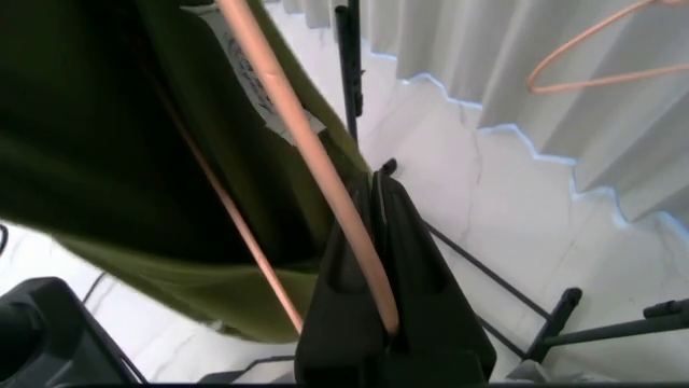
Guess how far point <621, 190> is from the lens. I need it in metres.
1.156
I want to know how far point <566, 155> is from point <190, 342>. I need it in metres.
1.445
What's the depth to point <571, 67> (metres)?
1.017
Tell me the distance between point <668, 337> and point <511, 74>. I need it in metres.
0.910
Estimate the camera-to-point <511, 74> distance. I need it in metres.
1.147
